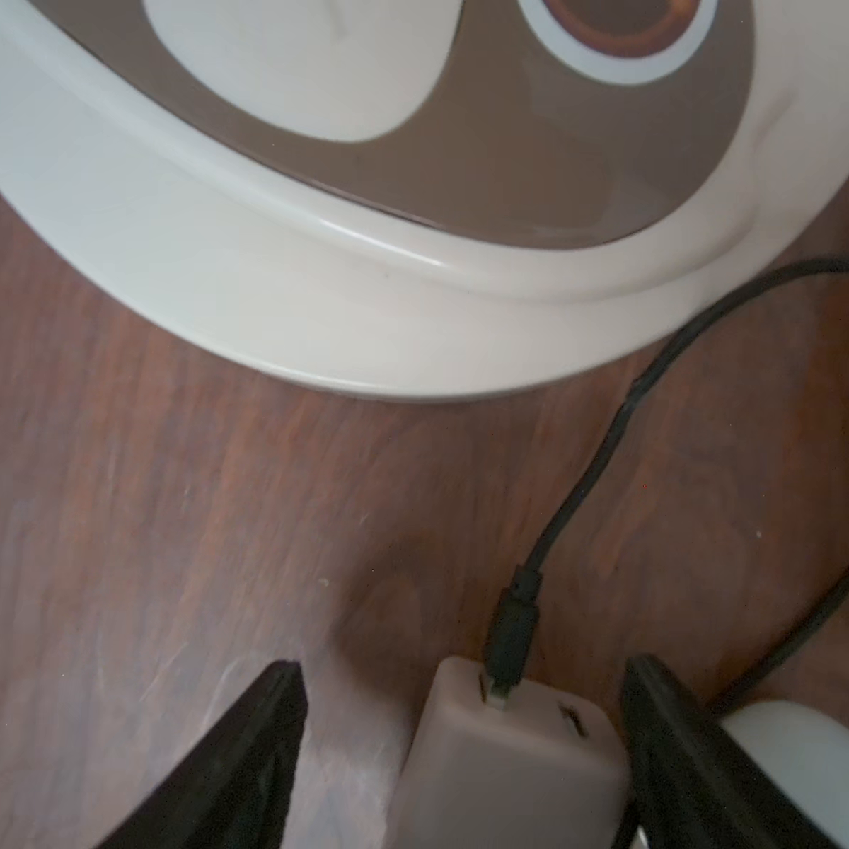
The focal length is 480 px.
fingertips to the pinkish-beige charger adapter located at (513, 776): Right by 8 millimeters / down by 7 millimeters / back by 12 millimeters
